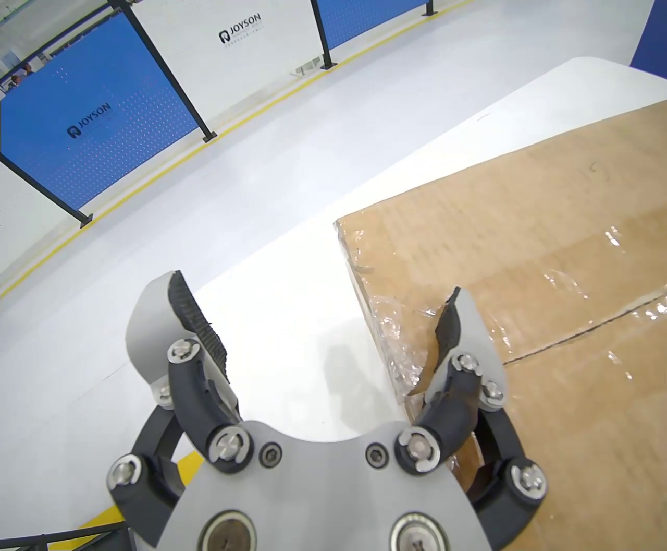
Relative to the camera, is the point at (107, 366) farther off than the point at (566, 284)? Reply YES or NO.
YES
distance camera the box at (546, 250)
0.12 m from the camera.
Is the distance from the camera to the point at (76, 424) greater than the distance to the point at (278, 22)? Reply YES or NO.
NO
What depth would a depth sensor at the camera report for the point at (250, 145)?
I'd say 2.02 m.
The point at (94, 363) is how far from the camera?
1.30 m or so.
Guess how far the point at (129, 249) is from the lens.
That's 1.75 m.
